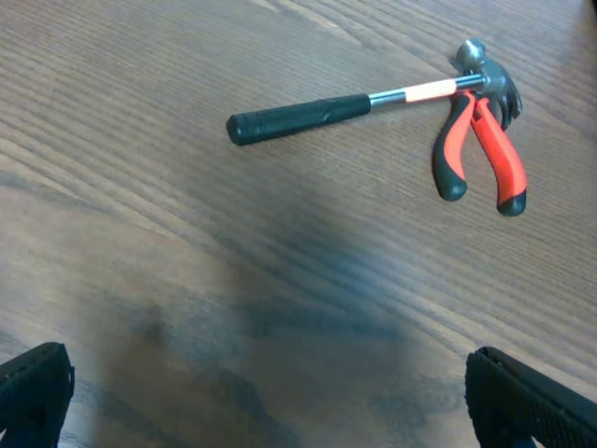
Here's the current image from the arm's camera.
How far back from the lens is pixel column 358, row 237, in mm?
209 mm

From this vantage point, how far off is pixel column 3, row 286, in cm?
16.0 cm

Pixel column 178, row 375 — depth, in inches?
6.3 in

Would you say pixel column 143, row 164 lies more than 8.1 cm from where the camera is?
yep

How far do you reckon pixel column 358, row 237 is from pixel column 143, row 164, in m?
0.115 m

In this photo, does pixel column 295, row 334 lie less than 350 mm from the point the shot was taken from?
yep

